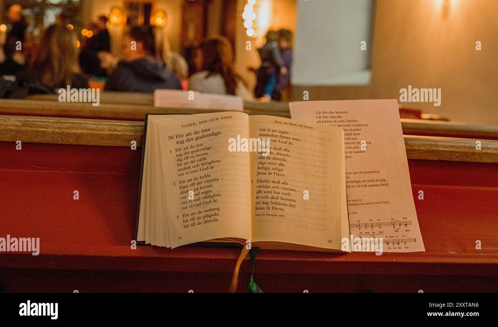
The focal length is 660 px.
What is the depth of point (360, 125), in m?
0.89
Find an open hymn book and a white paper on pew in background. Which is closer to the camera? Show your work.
Open hymn book: at (242, 182), depth: about 80.8 cm
White paper on pew in background: at (197, 101), depth: about 151.2 cm
Compare the depths: 80.8 < 151.2
Answer: open hymn book
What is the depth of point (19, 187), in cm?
84.2
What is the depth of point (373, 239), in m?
0.85
